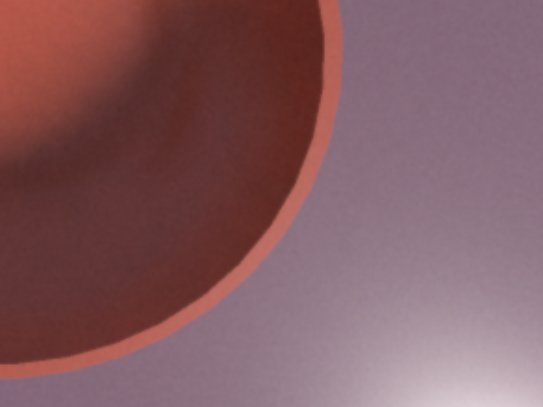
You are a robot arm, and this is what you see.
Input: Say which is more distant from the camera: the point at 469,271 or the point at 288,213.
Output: the point at 469,271
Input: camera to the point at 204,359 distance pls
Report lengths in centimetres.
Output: around 20 centimetres
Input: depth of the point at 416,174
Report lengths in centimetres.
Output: around 20 centimetres
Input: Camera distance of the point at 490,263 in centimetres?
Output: around 21 centimetres
